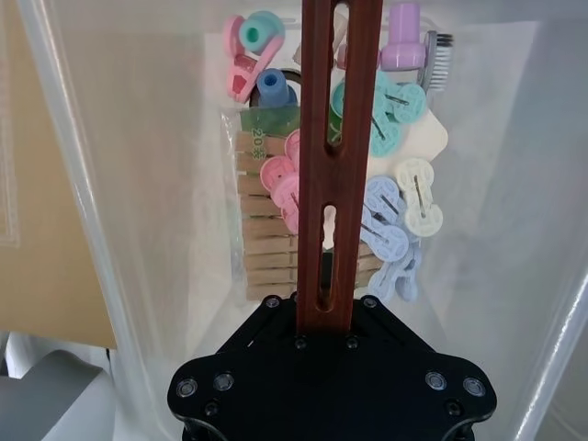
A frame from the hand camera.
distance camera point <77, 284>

470 mm

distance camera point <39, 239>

454 mm

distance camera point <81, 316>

484 mm

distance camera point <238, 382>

110 mm

